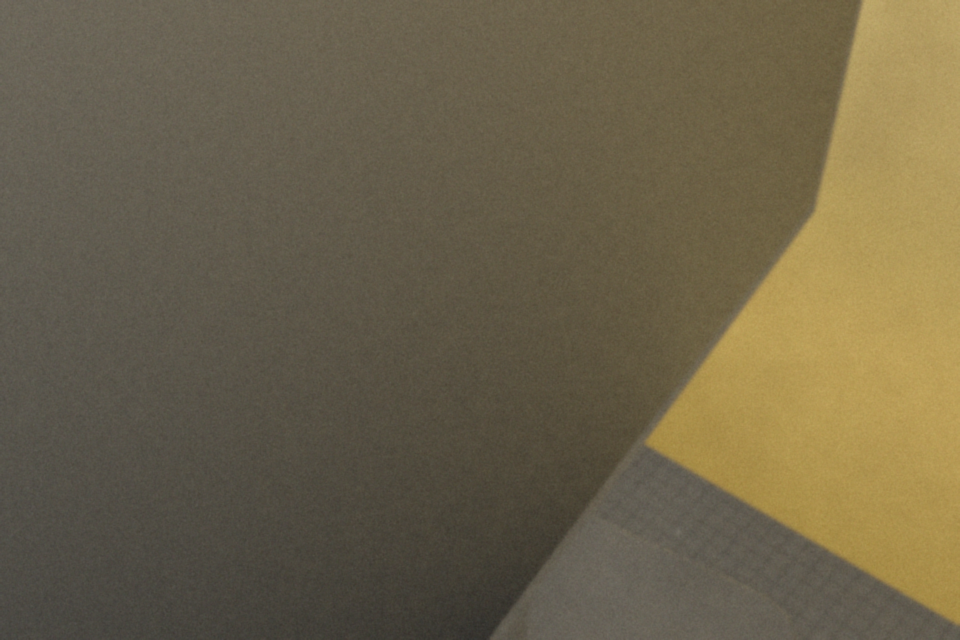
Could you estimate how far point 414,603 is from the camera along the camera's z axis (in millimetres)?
449

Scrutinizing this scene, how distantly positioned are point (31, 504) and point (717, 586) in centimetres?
42.6

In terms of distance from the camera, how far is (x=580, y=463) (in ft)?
1.787

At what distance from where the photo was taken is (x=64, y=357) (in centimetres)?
25.6

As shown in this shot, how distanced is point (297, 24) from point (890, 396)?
0.561 meters

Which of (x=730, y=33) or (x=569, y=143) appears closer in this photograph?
(x=569, y=143)

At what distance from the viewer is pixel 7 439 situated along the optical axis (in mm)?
251

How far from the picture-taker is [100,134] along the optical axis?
0.797 ft

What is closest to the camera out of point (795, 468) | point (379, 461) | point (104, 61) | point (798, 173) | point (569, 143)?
point (104, 61)

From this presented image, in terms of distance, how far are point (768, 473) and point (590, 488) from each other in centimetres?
32.2

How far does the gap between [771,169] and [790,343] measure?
19.6 centimetres

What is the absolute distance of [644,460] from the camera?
71.2 cm

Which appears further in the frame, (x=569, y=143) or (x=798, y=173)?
(x=798, y=173)

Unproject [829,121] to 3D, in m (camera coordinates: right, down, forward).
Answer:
(0.154, -0.088, 0.689)

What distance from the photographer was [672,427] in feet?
2.949

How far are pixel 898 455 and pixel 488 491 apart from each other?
0.390m

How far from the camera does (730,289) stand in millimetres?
644

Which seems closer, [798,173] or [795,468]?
[798,173]

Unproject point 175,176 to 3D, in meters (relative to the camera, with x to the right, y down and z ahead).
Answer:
(-0.052, -0.024, 0.265)

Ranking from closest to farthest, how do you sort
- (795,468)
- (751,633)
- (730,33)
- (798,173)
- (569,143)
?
(569,143)
(730,33)
(751,633)
(798,173)
(795,468)

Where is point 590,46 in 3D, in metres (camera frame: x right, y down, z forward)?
(0.029, -0.072, 0.409)

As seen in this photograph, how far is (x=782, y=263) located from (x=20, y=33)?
0.604 metres

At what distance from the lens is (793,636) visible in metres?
0.628
